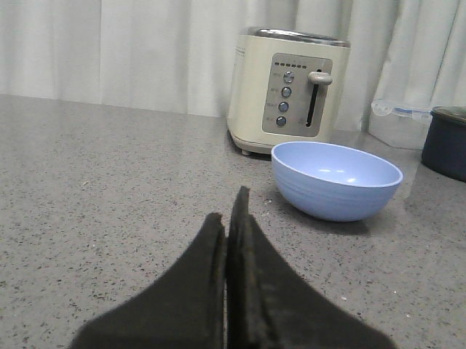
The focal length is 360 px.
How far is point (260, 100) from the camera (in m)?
0.495
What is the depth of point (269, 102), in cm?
49.4
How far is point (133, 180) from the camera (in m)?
0.408
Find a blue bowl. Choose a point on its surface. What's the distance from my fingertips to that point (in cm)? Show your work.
Where the fingertips would meet: pixel (232, 261), depth ≈ 11.6 cm
Blue bowl: pixel (338, 183), depth ≈ 31.6 cm
Forward = object depth - fingertip depth = 31.6 - 11.6 = 20.0 cm
Right of the fingertips ≈ 9.3 cm
Down from the fingertips ≈ -1.2 cm
Total distance = √(forward² + right² + down²) = √(20.0² + 9.3² + (-1.2)²) = 22.1 cm
